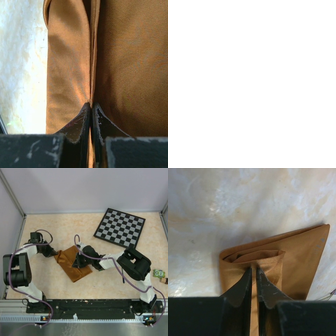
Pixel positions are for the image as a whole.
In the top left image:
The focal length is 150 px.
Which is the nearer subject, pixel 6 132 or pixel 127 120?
pixel 127 120

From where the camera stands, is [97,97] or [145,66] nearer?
[145,66]

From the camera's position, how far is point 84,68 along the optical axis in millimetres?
150

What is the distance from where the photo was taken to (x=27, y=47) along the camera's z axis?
0.25 metres

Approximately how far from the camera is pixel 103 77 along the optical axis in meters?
0.14

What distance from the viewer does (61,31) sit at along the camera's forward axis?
163 millimetres

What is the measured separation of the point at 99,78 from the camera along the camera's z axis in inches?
5.72

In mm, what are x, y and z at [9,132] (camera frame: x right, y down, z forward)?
(-150, 98, 315)

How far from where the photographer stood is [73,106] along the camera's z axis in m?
0.16

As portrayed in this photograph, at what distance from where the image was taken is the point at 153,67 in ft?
0.36

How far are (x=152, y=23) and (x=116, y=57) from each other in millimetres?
39

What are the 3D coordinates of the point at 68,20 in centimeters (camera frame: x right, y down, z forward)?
(-1.6, -6.5, 15.7)

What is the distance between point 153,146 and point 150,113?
0.299 feet

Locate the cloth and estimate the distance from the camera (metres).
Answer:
(158,52), 0.107 metres

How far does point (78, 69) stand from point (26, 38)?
13.6 cm

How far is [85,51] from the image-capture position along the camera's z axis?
14.7 cm

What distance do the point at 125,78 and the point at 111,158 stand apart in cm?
10.3
